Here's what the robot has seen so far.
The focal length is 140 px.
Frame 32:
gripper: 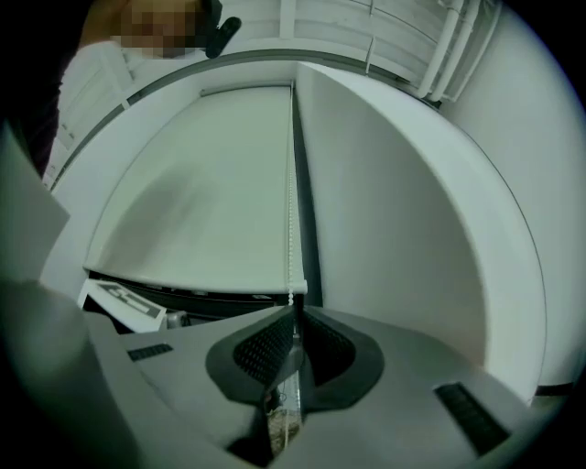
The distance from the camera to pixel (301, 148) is 0.410 metres.
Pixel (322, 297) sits 0.252 metres from the camera.
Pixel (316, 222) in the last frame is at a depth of 0.310 metres.
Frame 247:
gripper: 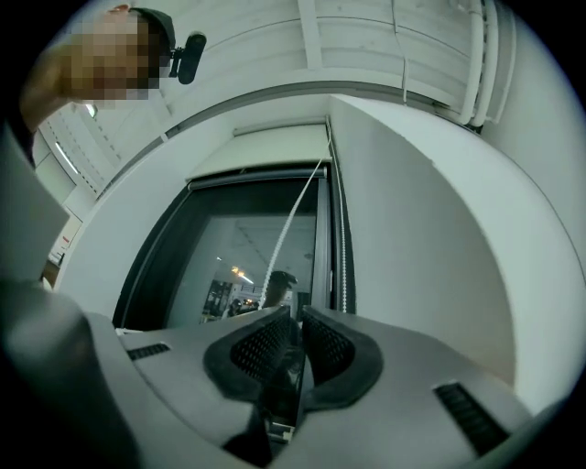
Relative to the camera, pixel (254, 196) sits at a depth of 0.494 metres.
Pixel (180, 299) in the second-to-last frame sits 0.250 metres from the camera.
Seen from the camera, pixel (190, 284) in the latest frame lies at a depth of 0.338 metres.
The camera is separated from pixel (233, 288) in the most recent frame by 0.325 metres.
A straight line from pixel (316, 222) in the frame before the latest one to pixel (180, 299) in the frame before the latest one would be 0.365 metres long.
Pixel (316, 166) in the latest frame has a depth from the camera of 0.480 metres.
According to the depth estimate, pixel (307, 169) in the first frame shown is 0.372 metres from the camera.
